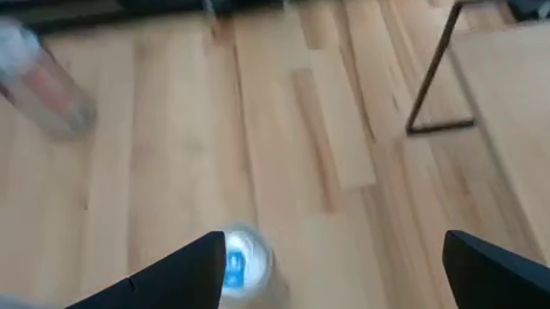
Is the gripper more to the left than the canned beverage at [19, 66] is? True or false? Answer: false
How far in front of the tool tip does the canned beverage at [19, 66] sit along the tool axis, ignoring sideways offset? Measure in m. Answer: 0.276 m
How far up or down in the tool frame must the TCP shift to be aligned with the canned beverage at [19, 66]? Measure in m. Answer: up: 0.032 m
